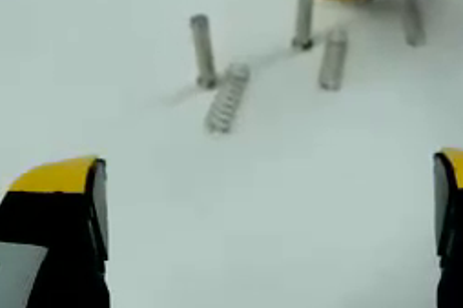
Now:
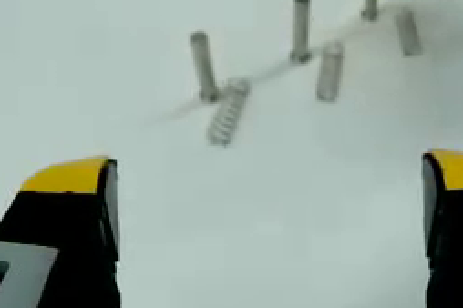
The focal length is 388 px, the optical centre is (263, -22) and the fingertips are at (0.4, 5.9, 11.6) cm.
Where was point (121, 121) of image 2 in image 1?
[116, 106]
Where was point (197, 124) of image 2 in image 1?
[196, 111]
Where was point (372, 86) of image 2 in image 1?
[376, 76]
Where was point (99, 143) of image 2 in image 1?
[93, 129]
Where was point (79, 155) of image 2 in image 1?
[69, 154]
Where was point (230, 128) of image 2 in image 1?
[230, 116]
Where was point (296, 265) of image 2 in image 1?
[296, 259]
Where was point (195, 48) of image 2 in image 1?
[195, 31]
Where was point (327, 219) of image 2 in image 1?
[329, 212]
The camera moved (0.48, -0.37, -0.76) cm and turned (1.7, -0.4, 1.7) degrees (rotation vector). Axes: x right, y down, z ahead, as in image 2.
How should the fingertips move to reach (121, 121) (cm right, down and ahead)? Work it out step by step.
Match in image 1: (116, 106)
Lens distortion: too large to triangulate
Depth by eye ≈ 25.6 cm
Right of the camera ≈ -10.4 cm
Down from the camera ≈ 10.4 cm
Offset = (right, down, depth) - fingertips = (-10.4, 10.4, 25.6) - (0.4, 5.9, 11.6) = (-10.8, 4.5, 14.0) cm
Is that point where the fingertips would close? no
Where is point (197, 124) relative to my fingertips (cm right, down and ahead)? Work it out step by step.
Match in image 1: (196, 111)
Lens distortion: too large to triangulate
Depth by eye ≈ 25.5 cm
Right of the camera ≈ -4.6 cm
Down from the camera ≈ 10.2 cm
Offset = (right, down, depth) - fingertips = (-4.6, 10.2, 25.5) - (0.4, 5.9, 11.6) = (-5.0, 4.3, 13.9) cm
Is that point where the fingertips would close? no
